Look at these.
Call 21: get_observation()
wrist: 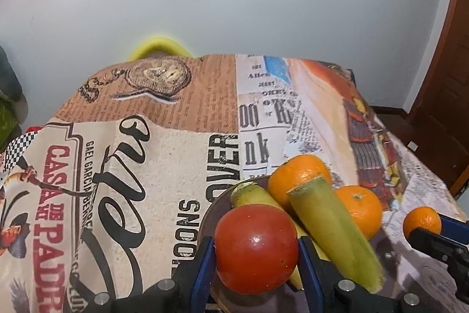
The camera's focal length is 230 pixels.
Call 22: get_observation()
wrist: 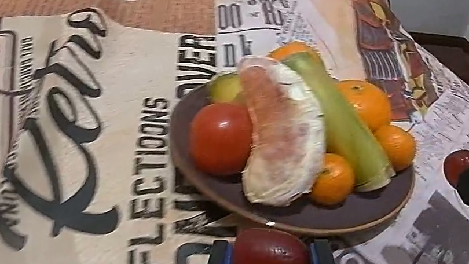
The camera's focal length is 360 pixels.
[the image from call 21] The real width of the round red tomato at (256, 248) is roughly 0.04 m.
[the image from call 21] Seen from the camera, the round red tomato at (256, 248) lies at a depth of 0.10 m.
